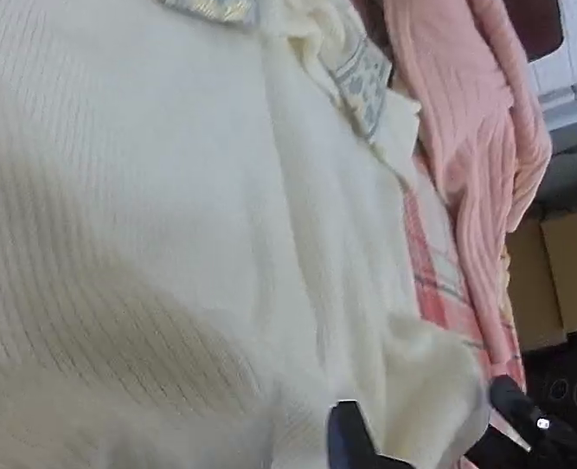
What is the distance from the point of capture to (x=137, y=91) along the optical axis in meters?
0.174

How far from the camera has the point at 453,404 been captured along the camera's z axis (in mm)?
243

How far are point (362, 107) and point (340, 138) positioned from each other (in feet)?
0.117

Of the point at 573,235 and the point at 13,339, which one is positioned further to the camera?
the point at 573,235

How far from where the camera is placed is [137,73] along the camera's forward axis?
0.582 feet

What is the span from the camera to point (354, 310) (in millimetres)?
252

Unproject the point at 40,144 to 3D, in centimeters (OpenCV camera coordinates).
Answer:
(-6.5, -2.4, 12.8)

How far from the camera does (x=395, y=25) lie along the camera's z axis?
1.557 feet

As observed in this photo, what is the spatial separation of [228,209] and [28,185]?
0.296 ft

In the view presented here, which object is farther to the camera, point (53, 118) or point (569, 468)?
point (569, 468)

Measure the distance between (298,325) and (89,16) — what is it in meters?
0.142

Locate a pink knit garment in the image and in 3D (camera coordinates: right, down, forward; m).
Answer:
[465,87], at (0.179, -0.150, 0.505)

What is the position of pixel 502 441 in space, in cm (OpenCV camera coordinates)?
(14.6, 13.7, 31.9)

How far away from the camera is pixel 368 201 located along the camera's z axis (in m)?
0.336

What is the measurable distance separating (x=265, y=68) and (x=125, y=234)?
14.8 cm

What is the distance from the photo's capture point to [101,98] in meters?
0.157

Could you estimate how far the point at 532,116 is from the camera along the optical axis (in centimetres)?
59.6

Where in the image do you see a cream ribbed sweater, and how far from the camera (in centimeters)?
(84,190), 13.8 centimeters

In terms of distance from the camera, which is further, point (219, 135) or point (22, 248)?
point (219, 135)
